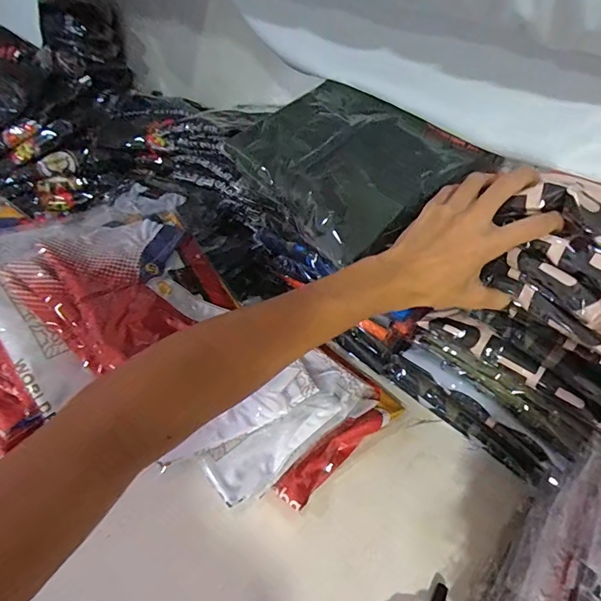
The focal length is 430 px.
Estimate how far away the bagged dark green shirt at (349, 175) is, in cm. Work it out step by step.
Edge pixels: (332, 263), (491, 153)
True size ≈ 20.4 cm
Size in the image = sqrt((491 - 332)^2 + (263 - 153)^2) = 193 px
Depth = focal length * true size / size in the image = 430 * 20.4 / 193 = 45.5 cm
